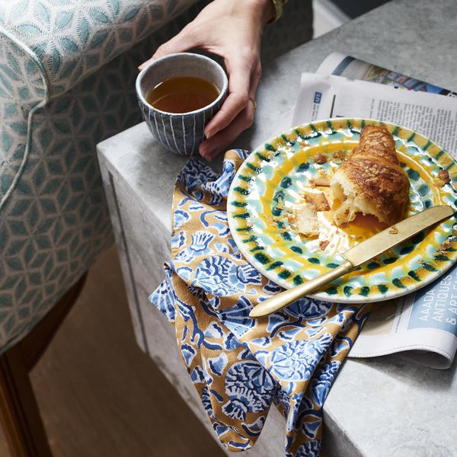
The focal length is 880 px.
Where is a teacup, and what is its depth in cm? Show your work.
Pixel: (180, 123)
Edge pixels: (172, 151), (187, 52)
Size in pixels = √((187 - 172)² + (151 - 52)²) = 100 px
Actual size ≈ 10.4 cm
Distance = focal length × actual size / size in pixels = 880 × 10.4 / 100 = 91.5 cm
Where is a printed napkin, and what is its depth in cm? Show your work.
Pixel: (239, 340)
Edge pixels: (177, 177), (310, 456)
Size in pixels = √((310 - 177)² + (456 - 177)²) = 309 px
Actual size ≈ 28.7 cm
Distance = focal length × actual size / size in pixels = 880 × 28.7 / 309 = 81.7 cm
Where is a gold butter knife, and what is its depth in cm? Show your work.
Pixel: (359, 257)
Edge pixels: (250, 316), (450, 206)
Size in pixels = √((450 - 250)² + (316 - 206)²) = 228 px
Actual size ≈ 20.8 cm
Distance = focal length × actual size / size in pixels = 880 × 20.8 / 228 = 80.3 cm
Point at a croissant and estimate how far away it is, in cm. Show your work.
Pixel: (372, 180)
Edge pixels: (366, 213), (379, 126)
Size in pixels = √((379 - 366)² + (213 - 126)²) = 88 px
Actual size ≈ 8.4 cm
Distance = focal length × actual size / size in pixels = 880 × 8.4 / 88 = 84.0 cm
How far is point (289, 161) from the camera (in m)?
0.889
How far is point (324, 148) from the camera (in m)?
0.899
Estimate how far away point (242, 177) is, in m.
0.872
